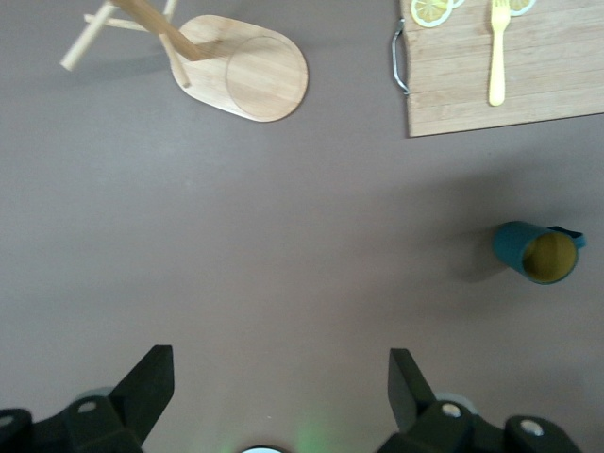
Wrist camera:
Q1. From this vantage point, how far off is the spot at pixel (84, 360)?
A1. The camera is 68.6 cm from the spot at pixel (84, 360).

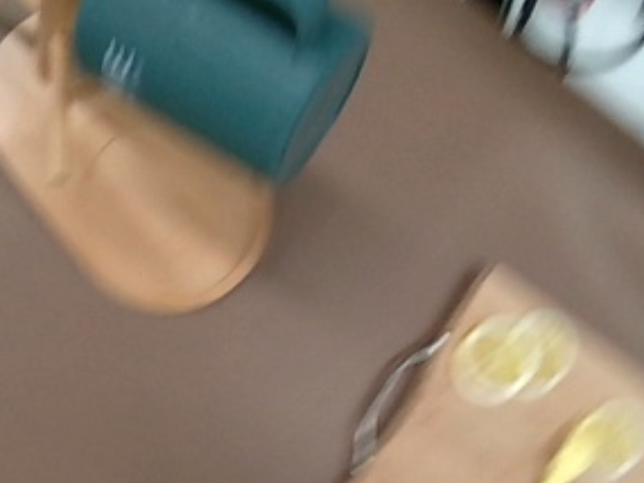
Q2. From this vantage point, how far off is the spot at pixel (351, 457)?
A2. The camera is 63.9 cm from the spot at pixel (351, 457).

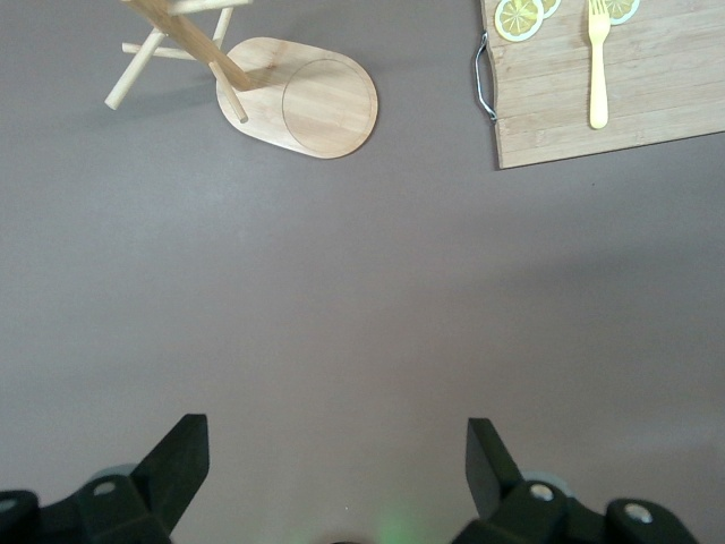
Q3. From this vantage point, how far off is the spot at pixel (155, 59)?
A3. The camera is 58.5 cm from the spot at pixel (155, 59).

